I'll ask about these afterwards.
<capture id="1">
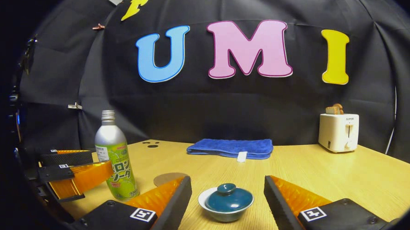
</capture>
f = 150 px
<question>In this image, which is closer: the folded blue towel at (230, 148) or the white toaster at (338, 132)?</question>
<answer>the white toaster</answer>
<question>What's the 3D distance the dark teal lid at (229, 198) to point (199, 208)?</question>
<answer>around 9.8 centimetres</answer>
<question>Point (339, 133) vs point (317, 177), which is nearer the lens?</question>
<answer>point (317, 177)</answer>
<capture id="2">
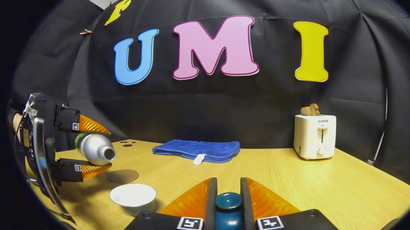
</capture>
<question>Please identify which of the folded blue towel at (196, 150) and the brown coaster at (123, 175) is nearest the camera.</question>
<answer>the brown coaster</answer>
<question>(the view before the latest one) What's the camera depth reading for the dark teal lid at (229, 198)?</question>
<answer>around 17.4 centimetres</answer>
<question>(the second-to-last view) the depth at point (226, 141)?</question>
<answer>around 69.9 centimetres</answer>
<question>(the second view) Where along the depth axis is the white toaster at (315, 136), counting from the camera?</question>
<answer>around 35.9 centimetres</answer>
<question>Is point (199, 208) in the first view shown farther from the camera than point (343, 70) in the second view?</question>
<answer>no</answer>
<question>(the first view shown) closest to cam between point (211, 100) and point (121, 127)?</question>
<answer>point (211, 100)</answer>
